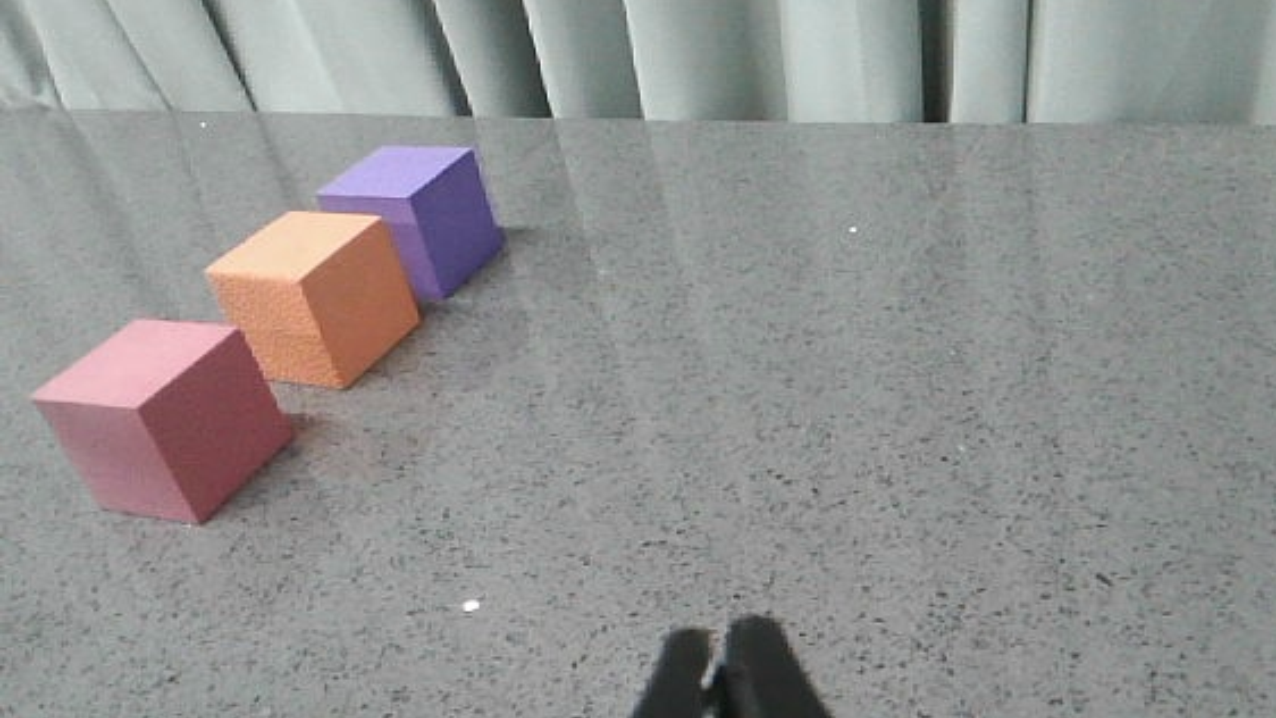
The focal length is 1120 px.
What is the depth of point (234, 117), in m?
0.898
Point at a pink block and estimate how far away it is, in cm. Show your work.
Position in the image: (164, 416)
Edges: (116, 335), (223, 501)
Span in pixels = sqrt((223 - 116)**2 + (501 - 335)**2) = 197 px
Real span ~ 8.3 cm
Depth = focal length * real span / span in pixels = 1120 * 8.3 / 197 = 47.2 cm
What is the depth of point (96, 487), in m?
0.467
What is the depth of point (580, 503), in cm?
42.9
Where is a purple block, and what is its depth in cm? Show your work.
Position in the image: (425, 189)
Edges: (372, 154), (483, 265)
Span in pixels = sqrt((483 - 372)**2 + (265 - 154)**2) = 157 px
Real span ~ 8.1 cm
Depth = focal length * real span / span in pixels = 1120 * 8.1 / 157 = 57.8 cm
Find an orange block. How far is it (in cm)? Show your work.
Position in the image: (314, 291)
Edges: (274, 221), (369, 367)
Span in pixels = sqrt((369 - 274)**2 + (367 - 221)**2) = 174 px
Real span ~ 8.5 cm
Depth = focal length * real span / span in pixels = 1120 * 8.5 / 174 = 54.7 cm
